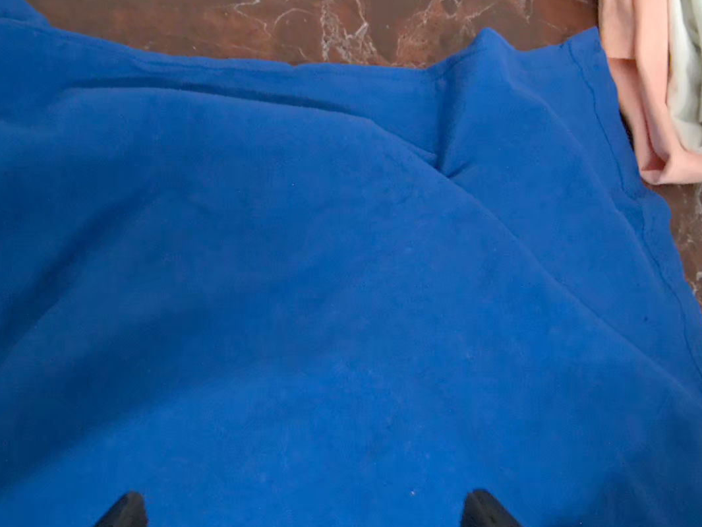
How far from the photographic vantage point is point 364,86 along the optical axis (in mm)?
239

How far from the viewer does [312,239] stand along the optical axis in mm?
204

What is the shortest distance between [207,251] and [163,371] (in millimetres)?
49

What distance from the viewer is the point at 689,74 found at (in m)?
0.30

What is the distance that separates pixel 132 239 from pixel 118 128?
4.5 centimetres

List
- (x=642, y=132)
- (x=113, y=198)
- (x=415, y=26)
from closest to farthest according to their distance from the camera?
(x=113, y=198)
(x=415, y=26)
(x=642, y=132)

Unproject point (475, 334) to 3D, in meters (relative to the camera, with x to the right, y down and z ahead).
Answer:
(0.060, 0.033, 0.228)

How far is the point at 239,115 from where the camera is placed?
20.5cm

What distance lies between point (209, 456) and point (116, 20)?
18.5 cm

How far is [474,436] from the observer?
21.7 centimetres

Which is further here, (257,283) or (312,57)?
(312,57)

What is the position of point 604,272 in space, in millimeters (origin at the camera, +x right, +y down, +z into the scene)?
(145, 5, 274)

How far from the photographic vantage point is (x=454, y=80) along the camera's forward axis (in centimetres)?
26.0

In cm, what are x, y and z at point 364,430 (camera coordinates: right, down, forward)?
(0.4, 6.8, 19.5)

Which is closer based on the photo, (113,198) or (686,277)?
(113,198)

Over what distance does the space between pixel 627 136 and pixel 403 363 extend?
0.23 metres

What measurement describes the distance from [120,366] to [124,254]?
41 mm

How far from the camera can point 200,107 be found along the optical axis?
195mm

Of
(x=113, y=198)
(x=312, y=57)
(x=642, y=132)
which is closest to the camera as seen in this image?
(x=113, y=198)

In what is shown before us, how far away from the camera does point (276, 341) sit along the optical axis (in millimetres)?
186

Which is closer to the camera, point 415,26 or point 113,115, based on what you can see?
point 113,115

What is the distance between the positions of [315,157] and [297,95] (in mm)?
32

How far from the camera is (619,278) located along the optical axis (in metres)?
0.28
